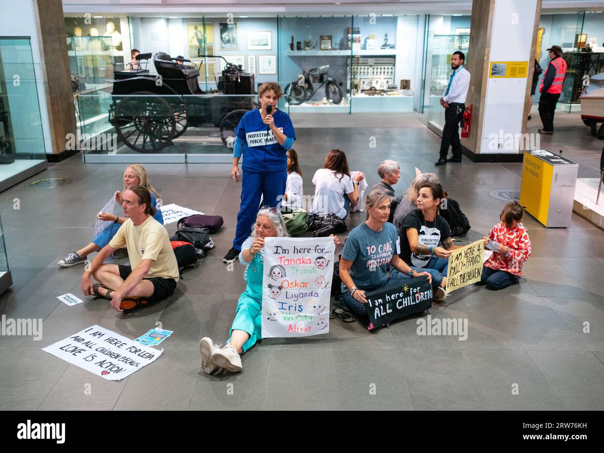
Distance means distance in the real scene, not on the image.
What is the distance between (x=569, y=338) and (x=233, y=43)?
49.5 ft

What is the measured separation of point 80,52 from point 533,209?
12.6 metres

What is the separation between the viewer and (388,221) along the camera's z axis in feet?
22.5

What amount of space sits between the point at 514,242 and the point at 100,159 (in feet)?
27.3

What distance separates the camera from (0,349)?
449cm

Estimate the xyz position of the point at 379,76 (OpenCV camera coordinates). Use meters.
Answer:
(2.56, -4.93, 18.19)

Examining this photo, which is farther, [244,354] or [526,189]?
[526,189]

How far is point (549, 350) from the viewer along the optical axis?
14.7ft

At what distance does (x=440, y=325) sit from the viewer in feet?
15.9

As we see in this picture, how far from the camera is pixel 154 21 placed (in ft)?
55.5

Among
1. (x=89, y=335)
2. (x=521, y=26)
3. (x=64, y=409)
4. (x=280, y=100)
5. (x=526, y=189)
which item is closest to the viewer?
(x=64, y=409)

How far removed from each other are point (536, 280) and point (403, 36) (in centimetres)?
1371

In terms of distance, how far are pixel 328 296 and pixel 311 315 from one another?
0.21 meters

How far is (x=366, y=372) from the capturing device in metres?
4.14

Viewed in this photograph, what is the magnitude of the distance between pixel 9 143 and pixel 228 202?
4.36 m

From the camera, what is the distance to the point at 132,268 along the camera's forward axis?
5133mm

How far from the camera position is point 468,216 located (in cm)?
777

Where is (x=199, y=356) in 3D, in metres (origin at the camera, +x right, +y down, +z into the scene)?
(-0.81, 1.03, 4.38)

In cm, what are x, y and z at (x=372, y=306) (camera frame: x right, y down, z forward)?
(59, 67, 466)

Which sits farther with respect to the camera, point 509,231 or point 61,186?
point 61,186

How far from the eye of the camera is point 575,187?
7.50 metres

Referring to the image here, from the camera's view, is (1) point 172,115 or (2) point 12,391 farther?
(1) point 172,115

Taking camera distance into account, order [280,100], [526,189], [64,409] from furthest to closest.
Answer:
1. [280,100]
2. [526,189]
3. [64,409]
